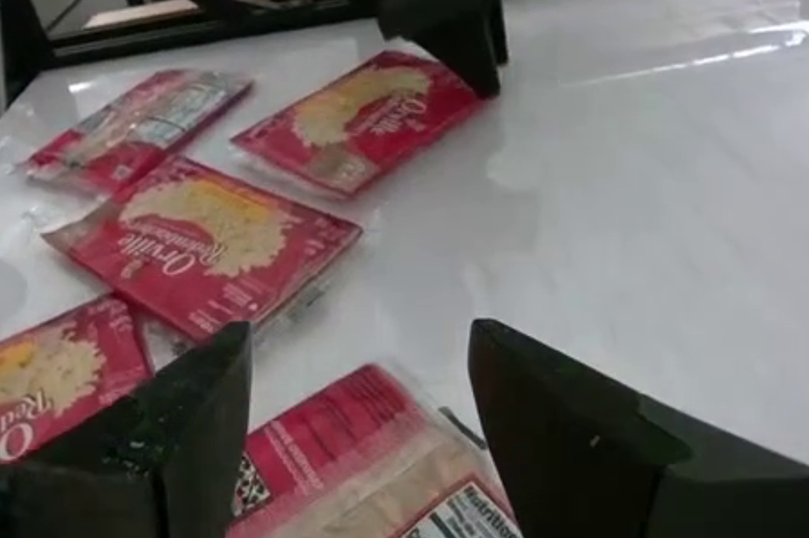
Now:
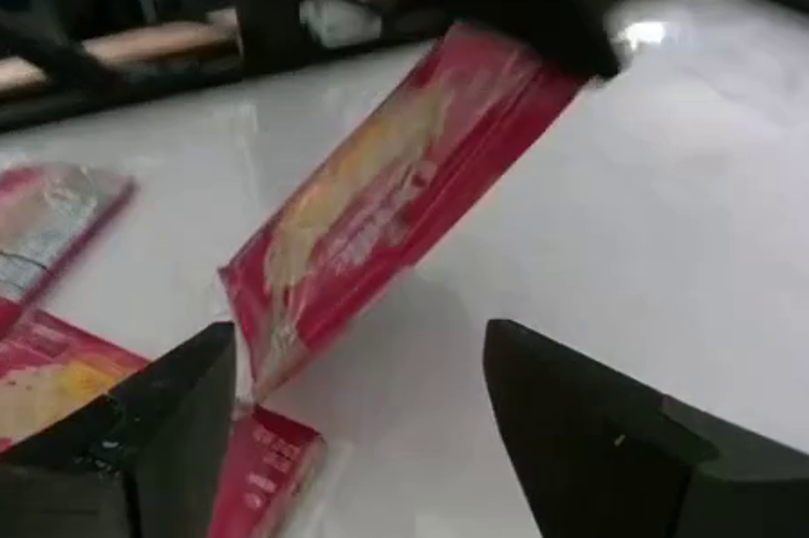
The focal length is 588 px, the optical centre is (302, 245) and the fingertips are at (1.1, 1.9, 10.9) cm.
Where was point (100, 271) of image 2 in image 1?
[223, 134]
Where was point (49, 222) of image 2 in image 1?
[189, 103]
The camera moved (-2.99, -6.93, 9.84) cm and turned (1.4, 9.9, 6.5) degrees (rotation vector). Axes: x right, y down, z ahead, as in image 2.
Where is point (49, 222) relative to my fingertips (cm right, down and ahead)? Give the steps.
In image 1: (189, 103)
Lens distortion: small
Corrected for the turn = (189, 103) rotated by (-1.4, -9.9, -6.5) degrees = (64, 131)
Shift in y = 131 - 222 = -91 px
Pixels from centre = 131 - 245 = -114 px
Depth = (focal length × move down - pixels from centre × move ahead) / shift = (588 × (-6.93) - (-114) × 9.84) / (-91) = (-4074.84 - (-1121.76)) / (-91) = -2953.08 / (-91) = 32.5 cm
Right of the camera = (x - centre x) × depth / focal length = (49 - 302) × 32.5 / 588 = -14.0 cm
Down from the camera = (y - centre y) × depth / focal length = (222 - 245) × 32.5 / 588 = -1.3 cm
Offset = (right, down, depth) - fingertips = (-14.0, -1.3, 32.5) - (1.1, 1.9, 10.9) = (-15.1, -3.2, 21.6) cm
Between the fingers? no
